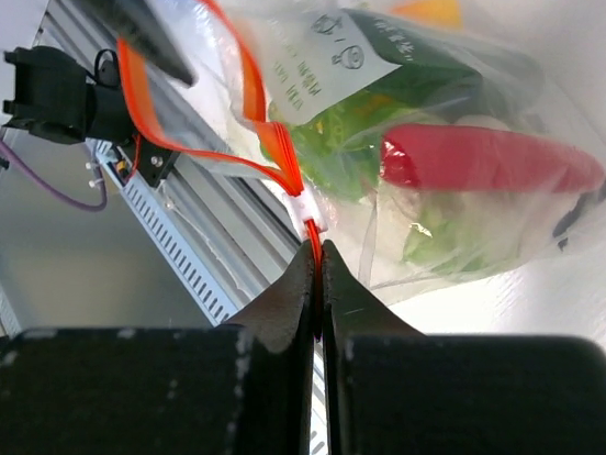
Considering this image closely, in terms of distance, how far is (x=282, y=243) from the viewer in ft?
1.40

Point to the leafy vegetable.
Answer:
[347, 137]

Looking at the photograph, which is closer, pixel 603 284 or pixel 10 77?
pixel 603 284

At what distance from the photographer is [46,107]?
1.426 feet

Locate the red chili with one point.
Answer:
(490, 158)

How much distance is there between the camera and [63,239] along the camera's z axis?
2.097ft

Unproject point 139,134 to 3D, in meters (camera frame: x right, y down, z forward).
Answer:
(-0.194, -0.111, 0.516)

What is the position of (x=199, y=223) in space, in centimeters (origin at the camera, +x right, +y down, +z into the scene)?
(-11.7, -0.4, 49.1)

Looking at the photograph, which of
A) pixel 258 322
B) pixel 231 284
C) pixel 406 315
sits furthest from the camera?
pixel 231 284

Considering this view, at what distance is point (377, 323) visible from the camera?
0.306ft

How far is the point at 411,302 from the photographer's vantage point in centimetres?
35.2

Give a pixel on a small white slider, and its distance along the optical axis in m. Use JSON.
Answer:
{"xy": [304, 209], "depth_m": 0.151}

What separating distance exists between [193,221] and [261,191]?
0.337 ft

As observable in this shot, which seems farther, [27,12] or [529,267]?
[27,12]

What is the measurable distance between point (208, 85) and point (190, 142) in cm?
6.7

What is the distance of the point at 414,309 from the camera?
35.0 cm

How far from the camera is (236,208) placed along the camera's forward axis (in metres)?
0.46

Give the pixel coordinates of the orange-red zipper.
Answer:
[259, 109]

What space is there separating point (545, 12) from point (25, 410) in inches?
14.70

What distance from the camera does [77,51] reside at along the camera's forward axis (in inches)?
24.73

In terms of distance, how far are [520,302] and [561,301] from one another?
1.04 inches
